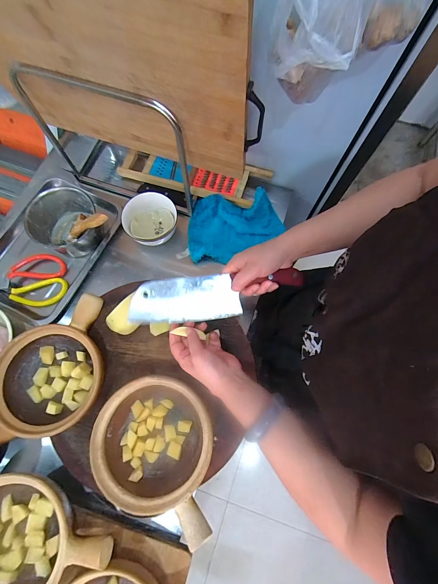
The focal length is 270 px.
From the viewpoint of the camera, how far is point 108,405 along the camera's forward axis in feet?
1.349

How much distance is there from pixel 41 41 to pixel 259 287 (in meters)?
0.433

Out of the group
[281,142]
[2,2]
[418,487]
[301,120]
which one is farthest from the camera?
[281,142]

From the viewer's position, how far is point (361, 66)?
385 millimetres

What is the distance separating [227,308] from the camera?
43.1cm

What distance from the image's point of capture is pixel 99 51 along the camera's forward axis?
32.8 cm

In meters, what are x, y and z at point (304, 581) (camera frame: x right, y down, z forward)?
(0.371, 1.249, 1.165)

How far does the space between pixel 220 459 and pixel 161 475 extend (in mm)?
95

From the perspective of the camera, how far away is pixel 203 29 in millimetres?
259

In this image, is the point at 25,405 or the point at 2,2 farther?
the point at 25,405

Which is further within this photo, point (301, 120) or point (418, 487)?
point (301, 120)

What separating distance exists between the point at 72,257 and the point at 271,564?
1459mm

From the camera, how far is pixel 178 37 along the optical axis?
276 mm

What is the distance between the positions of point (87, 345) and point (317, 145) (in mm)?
576

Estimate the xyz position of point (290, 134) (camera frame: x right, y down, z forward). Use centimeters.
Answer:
(14.1, -31.0, 53.1)

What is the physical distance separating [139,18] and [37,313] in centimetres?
52.1

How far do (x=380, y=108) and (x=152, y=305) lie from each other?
48.9 cm

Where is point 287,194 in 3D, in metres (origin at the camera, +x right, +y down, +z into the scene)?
(0.168, -0.240, 0.664)

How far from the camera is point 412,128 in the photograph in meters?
1.678

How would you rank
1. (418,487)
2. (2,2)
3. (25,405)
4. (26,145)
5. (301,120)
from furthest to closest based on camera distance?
(26,145)
(301,120)
(25,405)
(2,2)
(418,487)

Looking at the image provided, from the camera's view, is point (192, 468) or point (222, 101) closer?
point (222, 101)

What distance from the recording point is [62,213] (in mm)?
600

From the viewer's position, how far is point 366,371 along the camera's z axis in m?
0.210
